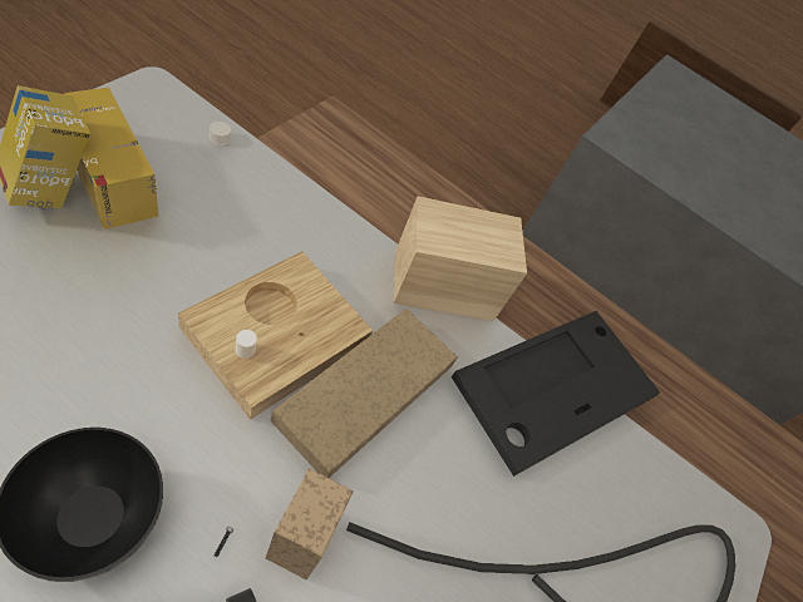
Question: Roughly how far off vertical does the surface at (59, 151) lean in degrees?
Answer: 0

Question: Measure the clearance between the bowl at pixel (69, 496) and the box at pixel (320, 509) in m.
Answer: 0.063

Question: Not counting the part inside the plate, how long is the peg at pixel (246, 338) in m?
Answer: 0.016

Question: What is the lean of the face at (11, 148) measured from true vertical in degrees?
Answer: 24

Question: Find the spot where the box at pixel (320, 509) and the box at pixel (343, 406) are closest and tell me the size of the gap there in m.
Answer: 0.020

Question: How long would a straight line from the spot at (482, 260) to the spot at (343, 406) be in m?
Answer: 0.150

